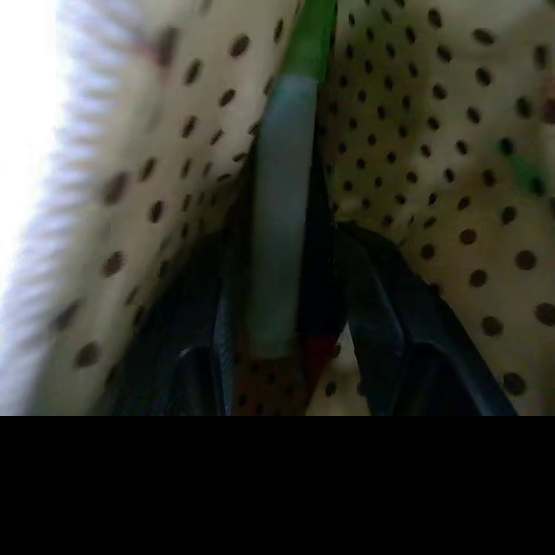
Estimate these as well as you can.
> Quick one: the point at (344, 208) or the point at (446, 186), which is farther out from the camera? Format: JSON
{"result": "point at (344, 208)"}
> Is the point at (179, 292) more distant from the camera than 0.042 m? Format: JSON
{"result": true}
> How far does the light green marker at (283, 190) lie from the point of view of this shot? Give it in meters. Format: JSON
{"result_m": 0.089}
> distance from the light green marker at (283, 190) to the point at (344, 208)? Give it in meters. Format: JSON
{"result_m": 0.035}
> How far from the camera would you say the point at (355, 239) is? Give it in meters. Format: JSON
{"result_m": 0.084}
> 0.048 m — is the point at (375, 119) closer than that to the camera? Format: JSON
{"result": false}
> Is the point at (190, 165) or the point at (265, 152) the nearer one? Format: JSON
{"result": "point at (190, 165)"}
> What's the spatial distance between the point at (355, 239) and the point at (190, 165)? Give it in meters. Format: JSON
{"result_m": 0.043}
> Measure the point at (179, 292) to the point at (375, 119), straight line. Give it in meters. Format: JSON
{"result_m": 0.076}
